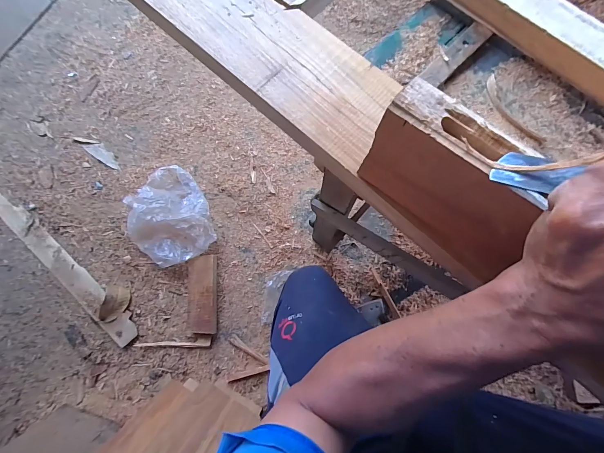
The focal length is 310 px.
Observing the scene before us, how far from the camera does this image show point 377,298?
2.473 feet

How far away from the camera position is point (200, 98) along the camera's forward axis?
2.859 feet

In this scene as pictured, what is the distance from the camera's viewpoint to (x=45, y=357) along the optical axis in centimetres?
76.5

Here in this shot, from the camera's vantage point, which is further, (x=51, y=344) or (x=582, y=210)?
(x=51, y=344)

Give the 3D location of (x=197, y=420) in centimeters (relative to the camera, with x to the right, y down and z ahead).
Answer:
(-19.6, 36.4, 57.5)

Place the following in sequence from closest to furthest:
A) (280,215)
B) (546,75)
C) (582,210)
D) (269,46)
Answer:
(582,210), (269,46), (546,75), (280,215)

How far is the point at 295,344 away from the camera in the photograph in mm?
552

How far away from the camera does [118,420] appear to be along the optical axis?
27.13 inches

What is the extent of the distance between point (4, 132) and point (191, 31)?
867 millimetres

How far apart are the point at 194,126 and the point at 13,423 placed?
85.0 cm

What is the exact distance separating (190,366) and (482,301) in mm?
717

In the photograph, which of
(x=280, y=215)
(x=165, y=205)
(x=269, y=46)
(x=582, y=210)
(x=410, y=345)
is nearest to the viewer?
(x=582, y=210)

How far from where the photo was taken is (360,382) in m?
0.250

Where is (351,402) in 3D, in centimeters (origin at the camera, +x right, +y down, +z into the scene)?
(4.0, 14.4, 25.0)

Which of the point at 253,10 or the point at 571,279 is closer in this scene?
the point at 571,279

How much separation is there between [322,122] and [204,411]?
59.3 centimetres

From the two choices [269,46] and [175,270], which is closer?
[269,46]

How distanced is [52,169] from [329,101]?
33.52 inches

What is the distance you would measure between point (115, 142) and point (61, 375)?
597 millimetres

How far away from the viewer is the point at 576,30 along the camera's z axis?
33.1 centimetres

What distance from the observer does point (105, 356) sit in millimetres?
752

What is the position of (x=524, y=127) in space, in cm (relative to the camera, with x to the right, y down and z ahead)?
(25.2, -11.2, 34.7)

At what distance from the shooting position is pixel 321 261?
786mm
